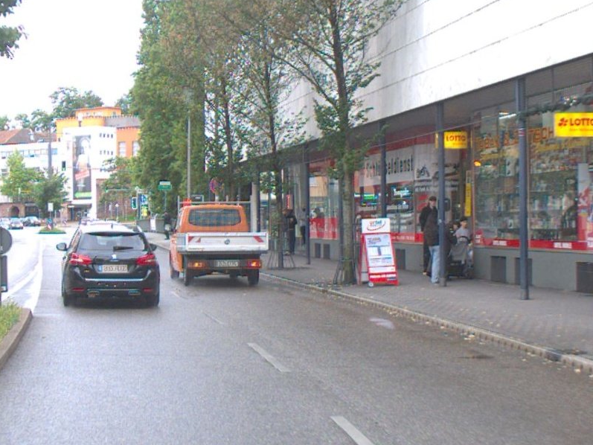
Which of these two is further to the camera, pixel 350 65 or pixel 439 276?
pixel 350 65

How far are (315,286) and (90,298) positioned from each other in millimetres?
7577

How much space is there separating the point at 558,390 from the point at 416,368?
2.00 meters

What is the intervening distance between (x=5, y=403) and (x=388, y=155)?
25967 millimetres

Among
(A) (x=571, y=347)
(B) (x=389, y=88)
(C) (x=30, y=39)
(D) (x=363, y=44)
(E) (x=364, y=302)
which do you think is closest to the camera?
(C) (x=30, y=39)

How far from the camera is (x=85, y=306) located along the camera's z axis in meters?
20.7

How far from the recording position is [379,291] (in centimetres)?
2484

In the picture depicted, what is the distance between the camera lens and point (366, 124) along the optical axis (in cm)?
2854

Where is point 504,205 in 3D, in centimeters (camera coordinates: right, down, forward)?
(458, -35, 2699)

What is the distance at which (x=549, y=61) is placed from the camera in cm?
2023

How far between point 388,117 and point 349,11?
289 cm

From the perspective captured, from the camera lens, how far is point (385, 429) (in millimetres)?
9305

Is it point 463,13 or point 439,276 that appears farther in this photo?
point 439,276

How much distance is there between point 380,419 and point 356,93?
22.9 meters

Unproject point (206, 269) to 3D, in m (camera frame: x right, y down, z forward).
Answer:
(-2.13, 1.05, 28.37)

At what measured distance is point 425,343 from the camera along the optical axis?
52.4 feet

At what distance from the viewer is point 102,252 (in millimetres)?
20760

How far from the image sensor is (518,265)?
26153 millimetres

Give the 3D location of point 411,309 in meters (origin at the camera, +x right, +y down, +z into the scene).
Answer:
(1.93, 1.41, 20.49)

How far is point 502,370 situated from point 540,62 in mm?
8778

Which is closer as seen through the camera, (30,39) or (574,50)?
(30,39)

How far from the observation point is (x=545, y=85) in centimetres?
2358

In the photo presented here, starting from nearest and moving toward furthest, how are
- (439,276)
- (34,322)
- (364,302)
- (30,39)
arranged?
1. (30,39)
2. (34,322)
3. (364,302)
4. (439,276)
